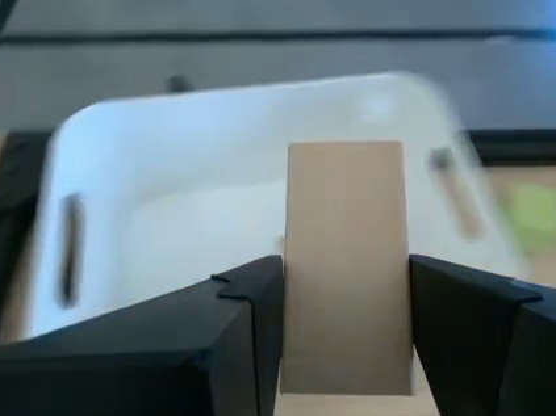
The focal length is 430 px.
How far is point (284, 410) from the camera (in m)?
0.220
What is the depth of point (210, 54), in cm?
158.7
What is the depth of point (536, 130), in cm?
31.3
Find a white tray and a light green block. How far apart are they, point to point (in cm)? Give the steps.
White tray: pixel (167, 163), depth ~ 25.3 cm
Light green block: pixel (532, 198), depth ~ 26.3 cm
Difference in the image plane ~ 22.4 cm
Depth difference = 26.3 - 25.3 = 1.0 cm
Total distance = sqrt(difference in the image plane**2 + depth difference**2) = sqrt(22.4**2 + 1.0**2) = 22.4 cm
